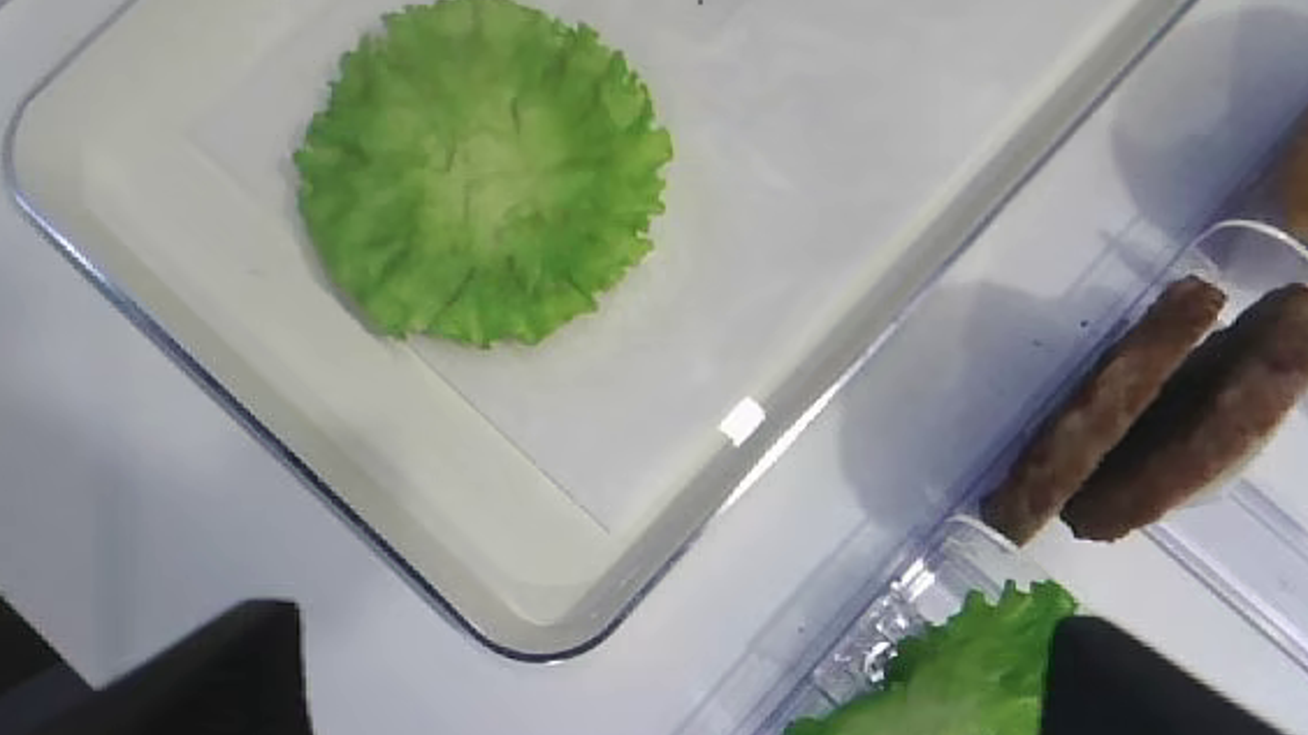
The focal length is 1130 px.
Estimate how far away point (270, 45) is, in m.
0.387
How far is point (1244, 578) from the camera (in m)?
0.362
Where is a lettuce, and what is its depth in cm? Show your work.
Pixel: (485, 154)
Edges: (353, 297), (604, 46)
Size in the image = √((604 − 353)² + (297 − 46)²) = 355 px
Real size ≈ 11.2 cm
Distance from the camera = focal length × real size ÷ size in the image = 1130 × 11.2 ÷ 355 = 35.7 cm
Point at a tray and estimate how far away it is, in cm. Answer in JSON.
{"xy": [856, 84], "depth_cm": 38.4}
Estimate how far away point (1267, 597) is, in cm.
36.1
